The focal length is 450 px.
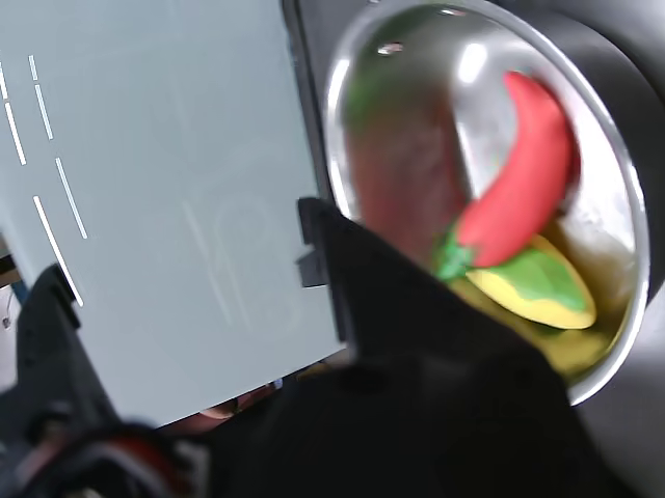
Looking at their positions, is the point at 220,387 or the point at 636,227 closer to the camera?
the point at 636,227

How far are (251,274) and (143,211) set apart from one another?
15.0 centimetres

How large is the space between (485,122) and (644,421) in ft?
0.81

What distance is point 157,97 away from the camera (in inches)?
15.98

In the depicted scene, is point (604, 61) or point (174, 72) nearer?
point (604, 61)

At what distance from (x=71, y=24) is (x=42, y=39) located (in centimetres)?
3.4

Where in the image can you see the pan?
[623,208]

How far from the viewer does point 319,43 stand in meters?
0.43

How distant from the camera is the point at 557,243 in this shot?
0.26 meters

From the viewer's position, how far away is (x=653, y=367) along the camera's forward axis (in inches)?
8.40

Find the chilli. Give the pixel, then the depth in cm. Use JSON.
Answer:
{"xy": [520, 176], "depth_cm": 23.2}

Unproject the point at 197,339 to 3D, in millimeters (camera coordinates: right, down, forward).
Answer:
(-148, 105, 515)

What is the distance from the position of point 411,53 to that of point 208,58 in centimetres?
26.6

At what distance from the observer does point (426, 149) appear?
297 mm

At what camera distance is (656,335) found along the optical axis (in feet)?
0.68

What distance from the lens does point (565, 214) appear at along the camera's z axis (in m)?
0.25

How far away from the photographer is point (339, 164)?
0.28 metres

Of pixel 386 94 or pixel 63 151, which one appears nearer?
pixel 386 94

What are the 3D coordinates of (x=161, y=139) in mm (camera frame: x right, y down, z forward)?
(-163, -115, 423)
